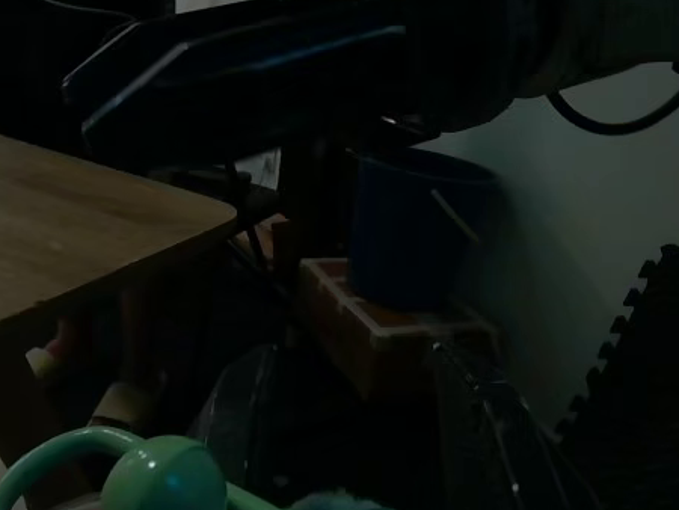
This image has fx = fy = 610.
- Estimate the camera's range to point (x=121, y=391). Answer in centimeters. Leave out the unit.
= 111.9
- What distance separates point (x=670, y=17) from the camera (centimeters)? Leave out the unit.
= 19.7
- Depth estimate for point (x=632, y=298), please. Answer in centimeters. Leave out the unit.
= 91.2
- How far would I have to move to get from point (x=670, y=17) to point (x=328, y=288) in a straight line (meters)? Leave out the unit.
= 1.021
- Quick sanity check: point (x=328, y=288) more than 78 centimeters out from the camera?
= yes
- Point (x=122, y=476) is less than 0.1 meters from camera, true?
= yes
